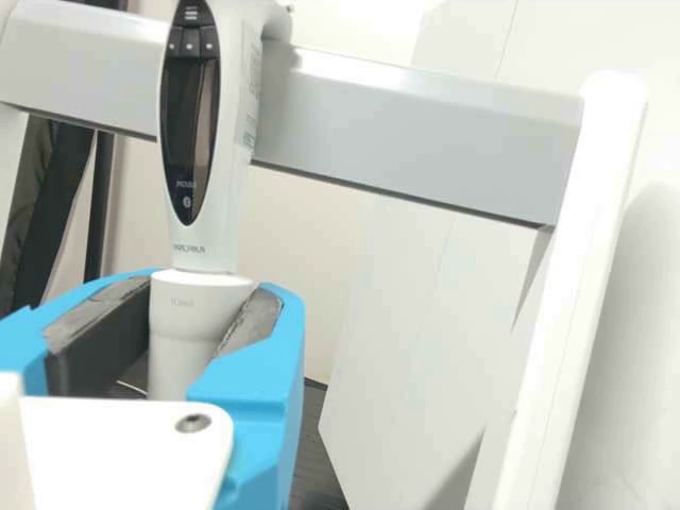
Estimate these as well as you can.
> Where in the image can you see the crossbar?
<425, 131>
